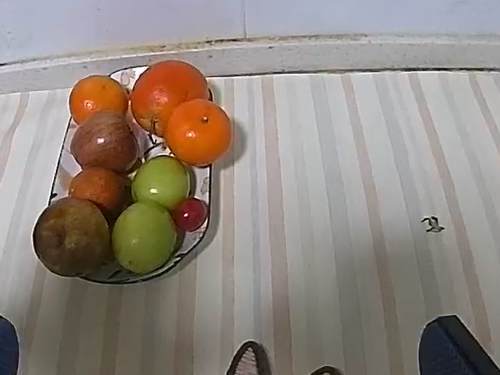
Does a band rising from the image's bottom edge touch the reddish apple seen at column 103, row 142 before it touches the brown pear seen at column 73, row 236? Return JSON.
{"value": "no"}
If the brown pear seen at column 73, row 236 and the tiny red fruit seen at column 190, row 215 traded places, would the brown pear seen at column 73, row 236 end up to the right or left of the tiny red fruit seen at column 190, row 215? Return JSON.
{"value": "right"}
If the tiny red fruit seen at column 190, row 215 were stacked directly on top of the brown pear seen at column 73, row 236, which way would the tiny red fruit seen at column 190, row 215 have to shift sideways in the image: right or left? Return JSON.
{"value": "left"}
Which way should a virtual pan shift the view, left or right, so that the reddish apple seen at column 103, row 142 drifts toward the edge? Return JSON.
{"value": "right"}
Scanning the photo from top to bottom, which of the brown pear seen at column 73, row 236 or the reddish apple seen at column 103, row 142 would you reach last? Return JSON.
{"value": "the brown pear"}
